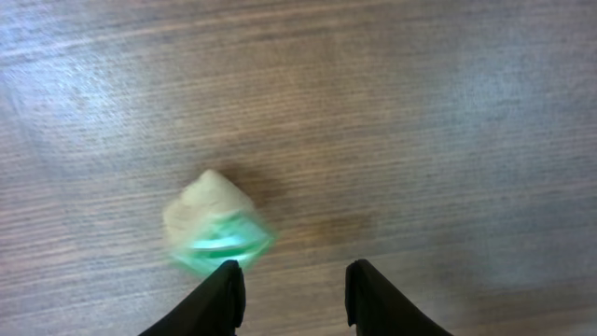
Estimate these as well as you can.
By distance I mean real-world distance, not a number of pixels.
Operator: Between the spot at column 386, row 230 and the spot at column 506, row 161, what's the distance?
Robot: approx 0.07 metres
Operator: Is the spot at column 139, row 295 nearer than 0.08 metres to the camera or not?
Robot: no
Operator: The spot at column 178, row 288 is how far from the camera?
Robot: About 0.16 metres.
